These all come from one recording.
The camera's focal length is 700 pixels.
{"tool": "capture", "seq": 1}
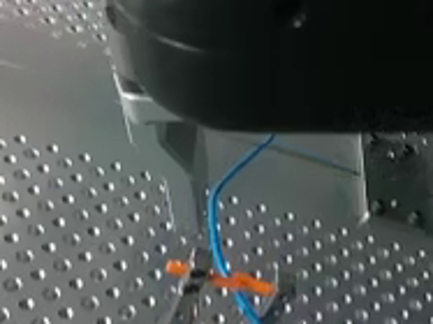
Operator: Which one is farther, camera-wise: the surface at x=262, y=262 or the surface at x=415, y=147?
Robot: surface at x=415, y=147
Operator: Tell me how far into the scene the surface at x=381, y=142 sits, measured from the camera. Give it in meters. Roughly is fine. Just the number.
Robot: 0.56
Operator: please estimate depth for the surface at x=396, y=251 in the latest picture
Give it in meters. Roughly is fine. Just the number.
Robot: 0.48
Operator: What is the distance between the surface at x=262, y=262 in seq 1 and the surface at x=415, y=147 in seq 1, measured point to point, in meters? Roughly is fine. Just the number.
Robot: 0.21
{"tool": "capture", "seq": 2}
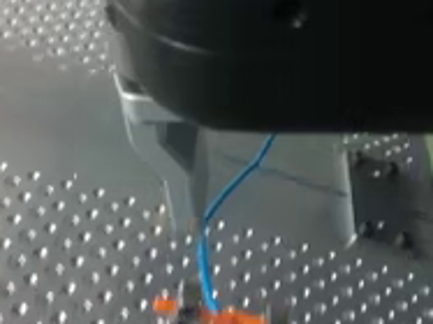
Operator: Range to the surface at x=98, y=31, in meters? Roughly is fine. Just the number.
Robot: 0.59
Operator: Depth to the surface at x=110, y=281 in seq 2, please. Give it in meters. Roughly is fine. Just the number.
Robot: 0.40
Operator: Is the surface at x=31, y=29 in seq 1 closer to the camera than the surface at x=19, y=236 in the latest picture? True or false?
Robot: false
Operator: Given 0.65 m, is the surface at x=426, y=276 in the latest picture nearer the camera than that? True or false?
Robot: true
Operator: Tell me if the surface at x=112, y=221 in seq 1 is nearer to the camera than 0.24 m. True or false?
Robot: false
